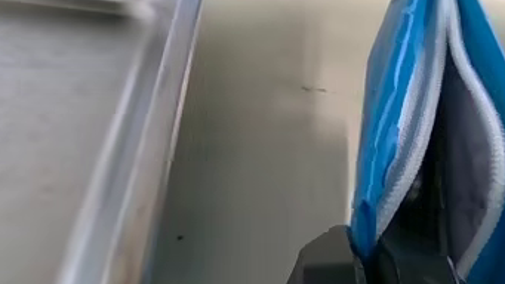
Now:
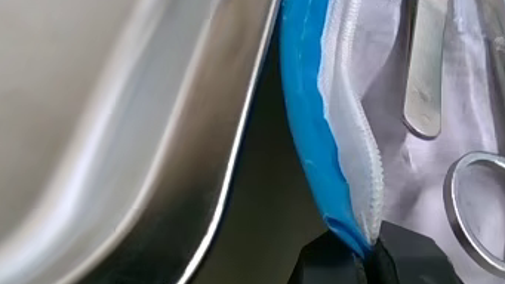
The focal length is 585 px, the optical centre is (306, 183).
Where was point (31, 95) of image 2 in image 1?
out of view
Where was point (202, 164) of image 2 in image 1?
out of view
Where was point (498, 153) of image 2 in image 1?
out of view
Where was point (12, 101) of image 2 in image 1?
out of view
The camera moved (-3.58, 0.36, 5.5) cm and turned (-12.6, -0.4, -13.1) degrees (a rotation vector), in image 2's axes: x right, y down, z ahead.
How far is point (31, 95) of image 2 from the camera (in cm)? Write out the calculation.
Match in image 1: out of view, so can't triangulate
Estimated depth ≈ 11.5 cm
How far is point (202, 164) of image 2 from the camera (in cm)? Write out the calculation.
Match in image 1: out of view, so can't triangulate
Estimated depth ≈ 8.9 cm
